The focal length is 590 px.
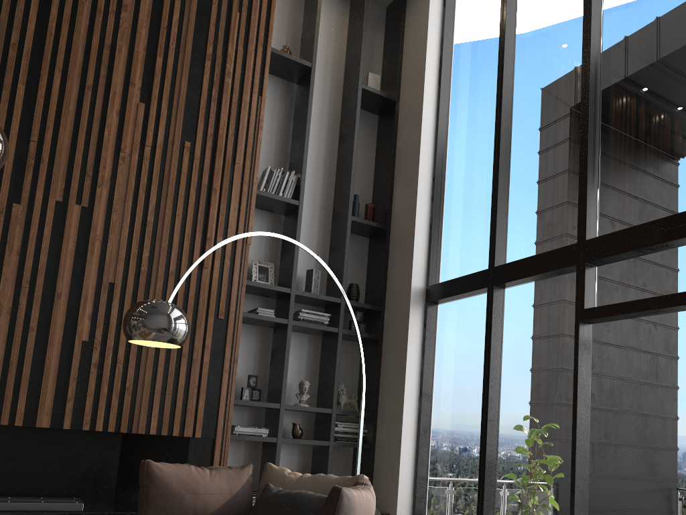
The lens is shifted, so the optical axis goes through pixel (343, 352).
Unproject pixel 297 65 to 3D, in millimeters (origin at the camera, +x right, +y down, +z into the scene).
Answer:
(-429, -2687, 5483)

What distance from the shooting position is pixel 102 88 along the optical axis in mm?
4413

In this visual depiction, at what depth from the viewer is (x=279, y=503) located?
3325 millimetres

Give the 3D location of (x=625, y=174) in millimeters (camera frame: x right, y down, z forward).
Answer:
(1832, -1156, 3805)

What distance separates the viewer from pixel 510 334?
4529 mm

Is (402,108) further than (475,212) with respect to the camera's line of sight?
Yes

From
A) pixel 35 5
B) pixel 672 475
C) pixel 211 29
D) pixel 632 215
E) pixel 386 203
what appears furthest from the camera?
pixel 672 475

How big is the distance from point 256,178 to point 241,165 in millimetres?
160

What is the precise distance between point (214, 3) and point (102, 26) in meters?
0.97

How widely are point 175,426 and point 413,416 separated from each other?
2.05 metres

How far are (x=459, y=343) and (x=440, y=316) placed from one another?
1.33ft

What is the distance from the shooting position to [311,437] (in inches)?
219

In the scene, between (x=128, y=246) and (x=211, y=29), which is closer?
(x=128, y=246)

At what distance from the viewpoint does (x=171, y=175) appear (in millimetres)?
4593

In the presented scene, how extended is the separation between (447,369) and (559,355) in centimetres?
122

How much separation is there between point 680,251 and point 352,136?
332 cm

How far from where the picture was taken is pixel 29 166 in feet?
13.6

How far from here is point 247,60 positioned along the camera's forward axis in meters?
4.99

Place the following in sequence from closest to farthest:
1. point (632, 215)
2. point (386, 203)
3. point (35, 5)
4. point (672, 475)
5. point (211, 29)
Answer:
point (632, 215) → point (35, 5) → point (211, 29) → point (386, 203) → point (672, 475)

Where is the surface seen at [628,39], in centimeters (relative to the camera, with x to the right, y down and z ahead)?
(191, -209, 392)

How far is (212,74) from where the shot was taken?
486 cm

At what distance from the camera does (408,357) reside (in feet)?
17.2
